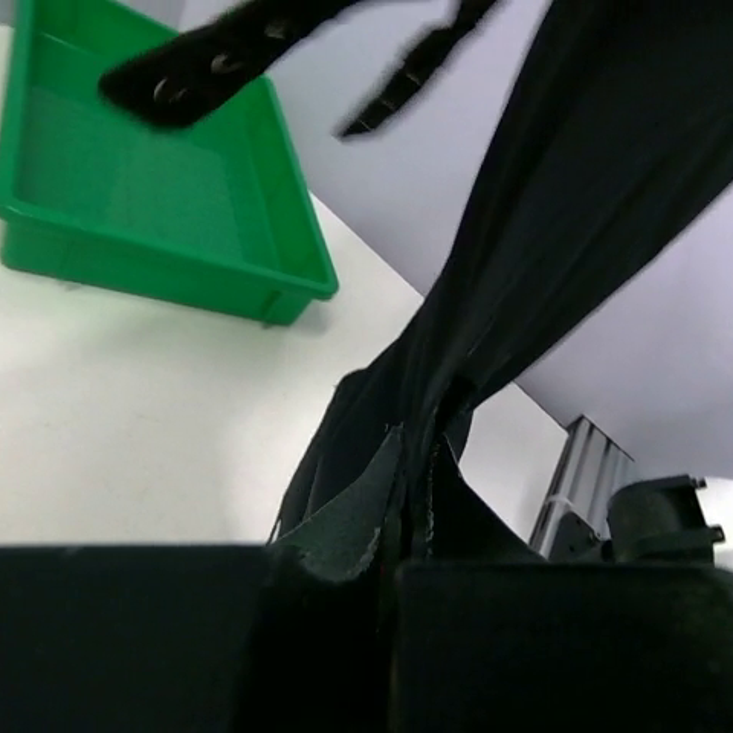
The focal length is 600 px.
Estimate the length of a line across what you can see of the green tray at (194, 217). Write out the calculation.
Actual size ≈ 24.8 cm
Edge pixels: (2, 122), (304, 186)
Apparent size = √((304 - 2)² + (186 - 122)²) = 309 px
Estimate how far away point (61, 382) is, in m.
0.373
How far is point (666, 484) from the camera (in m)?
0.461
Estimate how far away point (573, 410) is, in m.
0.772
